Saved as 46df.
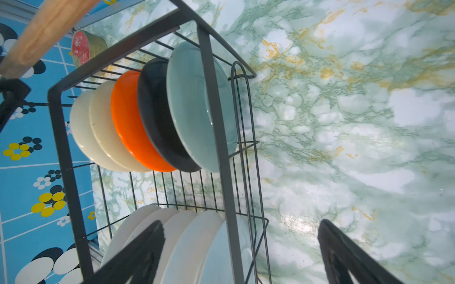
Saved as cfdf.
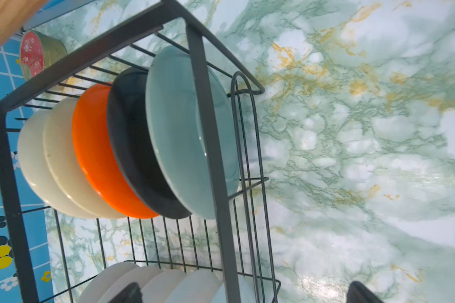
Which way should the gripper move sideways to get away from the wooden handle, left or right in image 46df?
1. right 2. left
1
